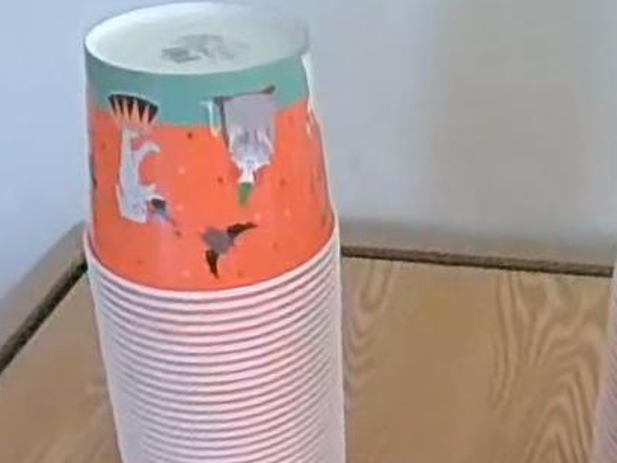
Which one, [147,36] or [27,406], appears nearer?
[147,36]

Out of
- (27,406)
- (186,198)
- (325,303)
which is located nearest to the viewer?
(186,198)

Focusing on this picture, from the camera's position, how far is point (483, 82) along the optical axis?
0.894 m

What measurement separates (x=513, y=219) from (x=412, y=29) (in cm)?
22.8

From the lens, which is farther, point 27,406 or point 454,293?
point 454,293

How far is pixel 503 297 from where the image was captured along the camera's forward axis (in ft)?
3.014

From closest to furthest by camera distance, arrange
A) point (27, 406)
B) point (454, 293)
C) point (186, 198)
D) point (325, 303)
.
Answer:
point (186, 198), point (325, 303), point (27, 406), point (454, 293)

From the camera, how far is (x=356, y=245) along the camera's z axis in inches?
38.59

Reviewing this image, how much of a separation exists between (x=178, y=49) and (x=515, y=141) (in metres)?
0.435

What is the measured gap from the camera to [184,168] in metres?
0.517

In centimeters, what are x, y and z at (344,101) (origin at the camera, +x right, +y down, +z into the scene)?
(4.2, -14.4, 98.6)

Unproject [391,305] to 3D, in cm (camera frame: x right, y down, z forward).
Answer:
(8.7, 7.5, 92.3)

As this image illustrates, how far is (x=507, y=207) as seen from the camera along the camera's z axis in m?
0.892

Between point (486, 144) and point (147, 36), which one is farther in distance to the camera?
point (486, 144)

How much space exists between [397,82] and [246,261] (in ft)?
1.527

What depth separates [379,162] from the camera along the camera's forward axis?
3.195ft

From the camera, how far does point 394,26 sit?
94.4 cm

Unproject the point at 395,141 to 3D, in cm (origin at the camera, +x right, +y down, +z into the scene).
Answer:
(9.6, -9.8, 96.3)

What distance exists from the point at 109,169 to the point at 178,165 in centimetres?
5.1

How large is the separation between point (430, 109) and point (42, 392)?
46.1cm

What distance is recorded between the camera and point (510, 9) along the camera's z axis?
86.6 centimetres

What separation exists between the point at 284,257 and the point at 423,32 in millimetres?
452

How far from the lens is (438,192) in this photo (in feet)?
3.080
